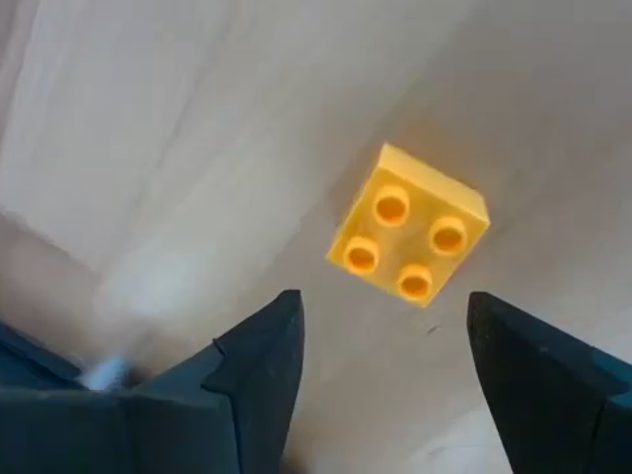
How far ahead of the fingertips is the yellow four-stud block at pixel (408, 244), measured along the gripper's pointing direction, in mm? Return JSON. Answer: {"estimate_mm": 9}
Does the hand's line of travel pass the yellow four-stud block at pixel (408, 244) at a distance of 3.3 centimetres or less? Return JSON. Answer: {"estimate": true}
